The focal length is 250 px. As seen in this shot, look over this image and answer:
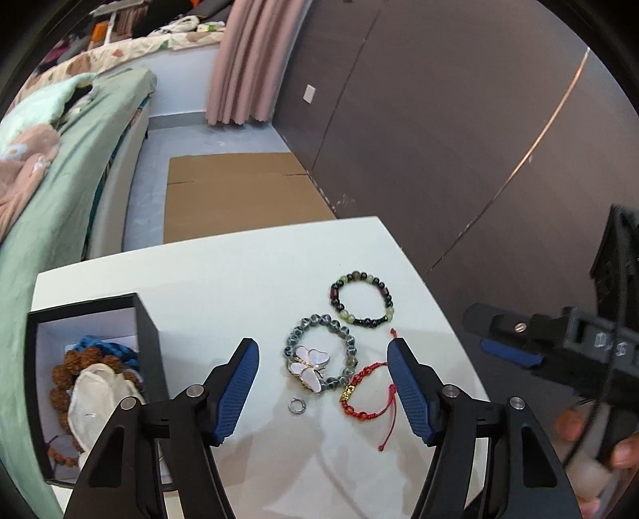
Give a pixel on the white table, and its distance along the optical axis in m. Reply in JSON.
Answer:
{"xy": [223, 280], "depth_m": 0.206}

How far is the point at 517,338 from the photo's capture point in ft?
0.30

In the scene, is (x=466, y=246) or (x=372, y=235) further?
(x=466, y=246)

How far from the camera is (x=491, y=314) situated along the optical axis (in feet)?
0.37

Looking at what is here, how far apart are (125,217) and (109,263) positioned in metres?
0.77

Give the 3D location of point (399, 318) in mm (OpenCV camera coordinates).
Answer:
(80, 42, 241)

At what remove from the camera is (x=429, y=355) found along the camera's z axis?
0.23m

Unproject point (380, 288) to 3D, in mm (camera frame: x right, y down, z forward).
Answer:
(62, 12, 251)

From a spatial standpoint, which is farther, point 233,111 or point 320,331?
point 233,111

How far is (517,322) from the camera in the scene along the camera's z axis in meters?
0.10

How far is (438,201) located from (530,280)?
318mm

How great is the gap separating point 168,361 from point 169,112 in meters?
1.61

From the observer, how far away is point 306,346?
196mm

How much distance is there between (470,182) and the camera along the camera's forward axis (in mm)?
491

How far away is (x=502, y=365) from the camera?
483mm

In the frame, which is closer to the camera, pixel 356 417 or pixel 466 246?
pixel 356 417

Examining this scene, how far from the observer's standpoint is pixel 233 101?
1.07m

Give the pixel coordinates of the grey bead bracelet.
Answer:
(319, 353)

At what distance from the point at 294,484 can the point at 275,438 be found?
1.54 inches
